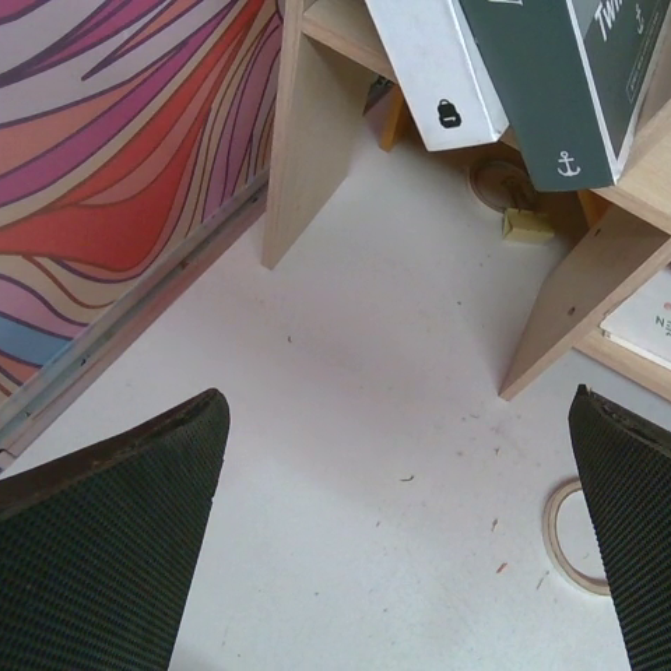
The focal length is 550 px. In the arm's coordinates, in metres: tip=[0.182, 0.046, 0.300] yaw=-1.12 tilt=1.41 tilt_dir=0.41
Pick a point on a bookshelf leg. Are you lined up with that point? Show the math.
Bookshelf leg: at (625, 250)
Spot straight below the gripper: (289, 559)
Gap right in the image ≈ 0.190 m
Gap up in the image ≈ 0.178 m
Image right, in the arm's axes = (cos(yaw), sin(yaw)) = (cos(-1.12), sin(-1.12)) = (0.436, -0.900)
Image up, in the arm's axes = (-sin(yaw), cos(yaw)) = (0.900, 0.436)
Move = gap right · image right + gap up · image up = 0.190 · (0.436, -0.900) + 0.178 · (0.900, 0.436) = (0.243, -0.093) m
New position = tip + move = (0.182, 0.046) + (0.243, -0.093) = (0.425, -0.047) m
Distance to move = √(0.243² + (-0.093)²) = 0.260 m
Lined up (within 0.02 m)? 0.260 ≥ 0.02, so no
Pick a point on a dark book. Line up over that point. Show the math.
Dark book: at (566, 62)
Spot straight below the gripper: (289, 559)
Gap right in the image ≈ 0.063 m
Gap up in the image ≈ 0.145 m
Image right, in the arm's axes = (cos(yaw), sin(yaw)) = (cos(-1.12), sin(-1.12)) = (0.436, -0.900)
Image up, in the arm's axes = (-sin(yaw), cos(yaw)) = (0.900, 0.436)
Move = gap right · image right + gap up · image up = 0.063 · (0.436, -0.900) + 0.145 · (0.900, 0.436) = (0.158, 0.007) m
New position = tip + move = (0.182, 0.046) + (0.158, 0.007) = (0.340, 0.053) m
Distance to move = √(0.158² + 0.007²) = 0.158 m
Already lined up (within 0.02 m)? 0.158 ≥ 0.02, so no
